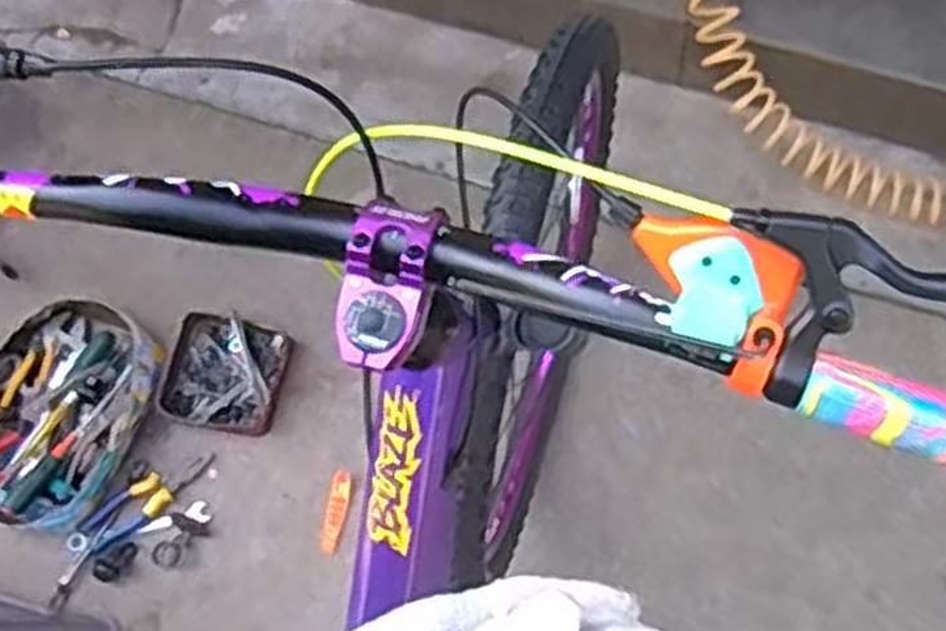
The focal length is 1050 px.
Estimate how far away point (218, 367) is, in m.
1.478
